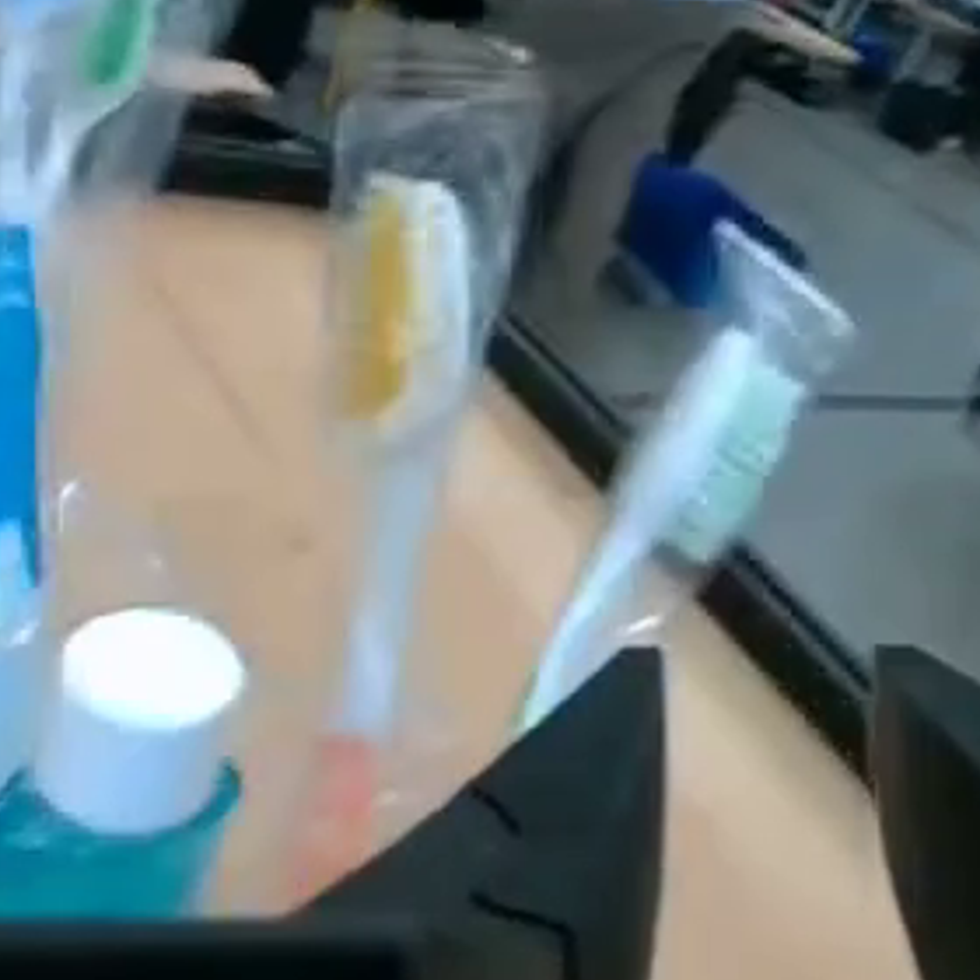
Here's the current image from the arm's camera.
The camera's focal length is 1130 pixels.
Input: Hey, how wide's the white cap, in centimeters? Reply in plain English.
Output: About 2.1 cm, judging by the image.
